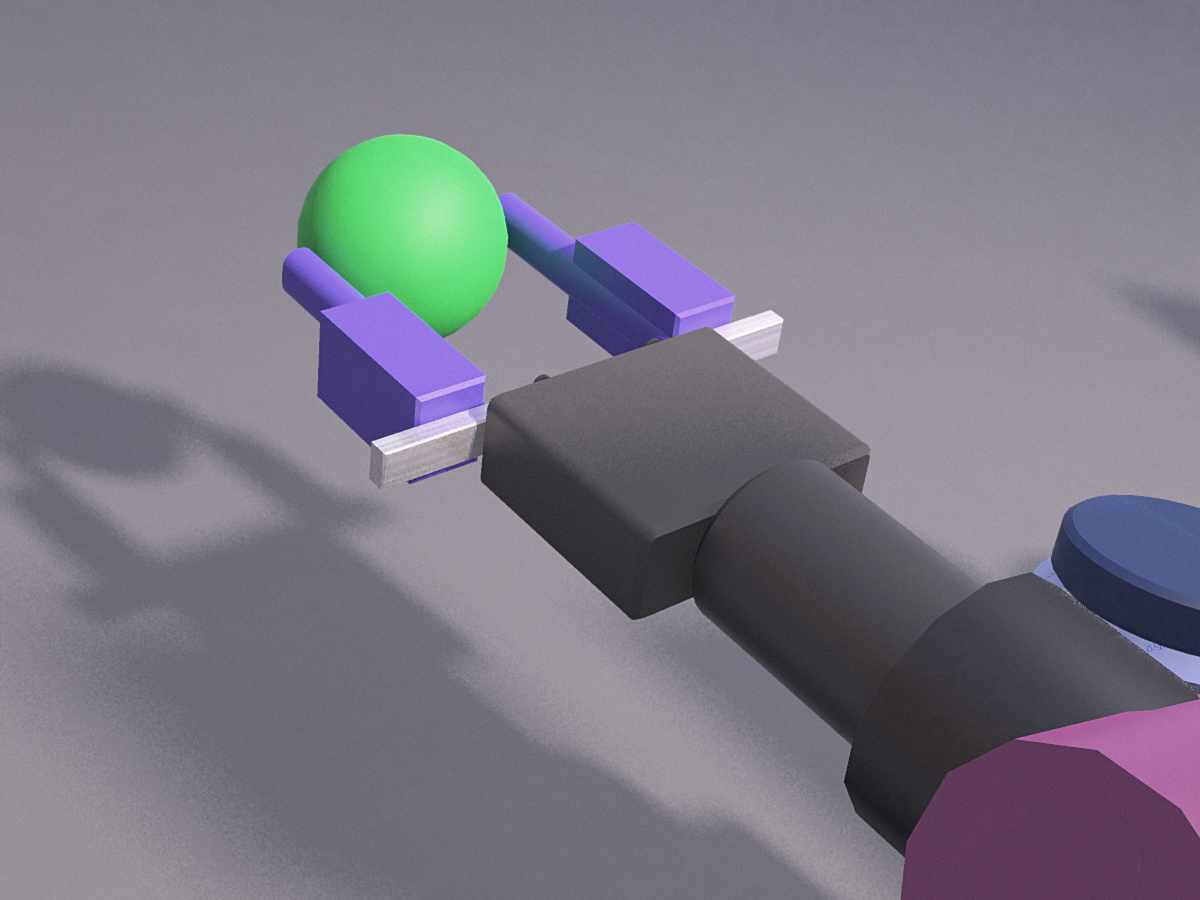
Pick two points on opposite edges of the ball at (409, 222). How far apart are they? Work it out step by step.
True size ≈ 5.4 cm
Endpoints: (326, 167), (498, 282)
Size in pixels = √((498 - 326)² + (282 - 167)²) = 207 px
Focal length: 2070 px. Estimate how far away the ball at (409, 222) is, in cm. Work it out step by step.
Depth = focal length · true size / size in pixels = 2070 · 5.4 / 207 = 54.0 cm
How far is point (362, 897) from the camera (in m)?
0.494
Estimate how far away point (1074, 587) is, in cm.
52.7
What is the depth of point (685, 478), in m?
0.462
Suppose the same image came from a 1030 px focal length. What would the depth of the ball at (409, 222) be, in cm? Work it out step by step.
Depth = focal length · true size / size in pixels = 1030 · 5.4 / 207 = 26.9 cm
